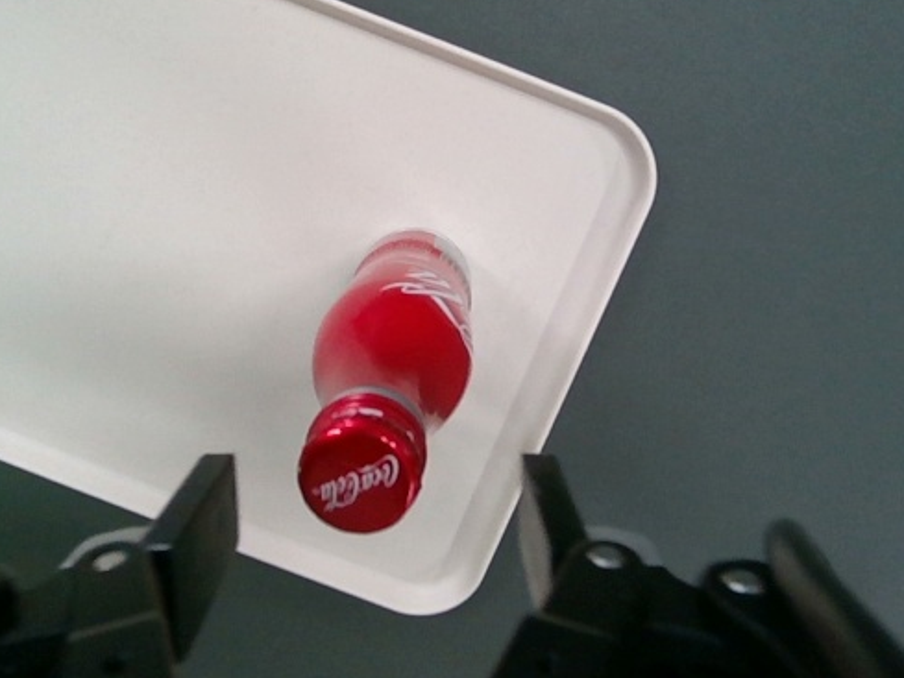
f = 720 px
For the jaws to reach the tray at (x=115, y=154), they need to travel one hundred twenty-eight millimetres left, seventy millimetres up and one hundred eighty millimetres forward.
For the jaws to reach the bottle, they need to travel four millimetres right, twenty millimetres up and forty-five millimetres forward.
